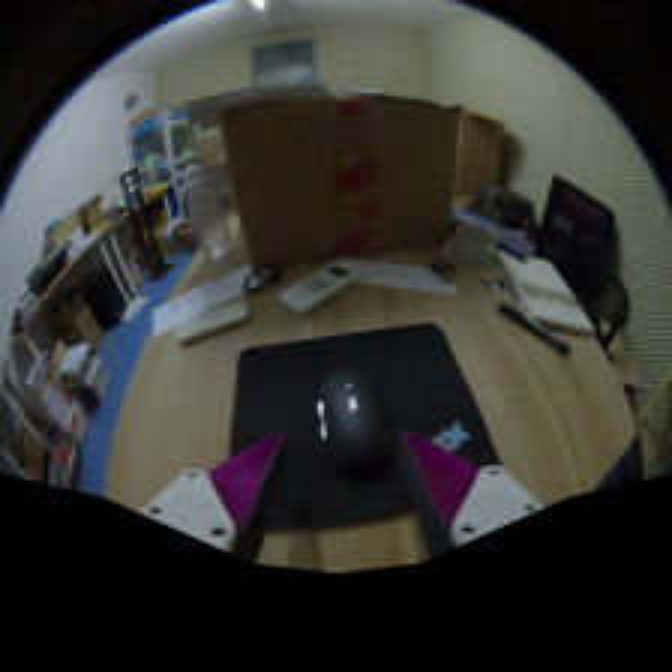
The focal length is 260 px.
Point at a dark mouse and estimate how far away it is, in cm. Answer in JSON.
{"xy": [358, 436], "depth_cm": 19.5}
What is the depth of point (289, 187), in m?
0.367
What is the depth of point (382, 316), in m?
0.361
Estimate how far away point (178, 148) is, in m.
2.279
